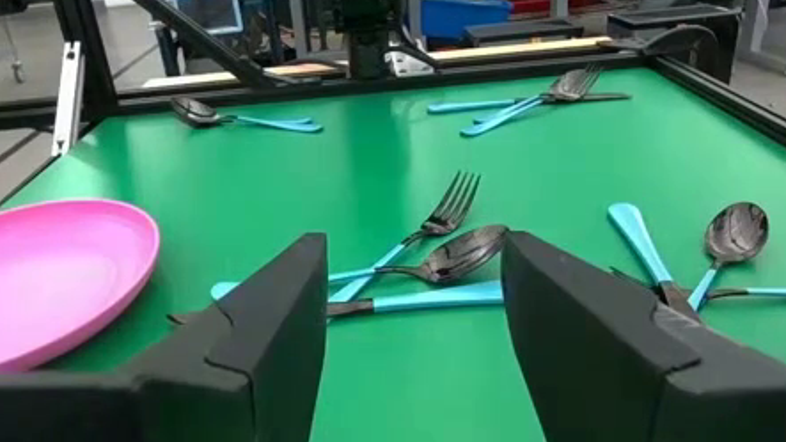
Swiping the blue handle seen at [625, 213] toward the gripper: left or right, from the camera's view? left
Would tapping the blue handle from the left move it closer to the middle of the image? no
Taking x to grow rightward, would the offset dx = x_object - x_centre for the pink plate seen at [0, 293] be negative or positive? negative
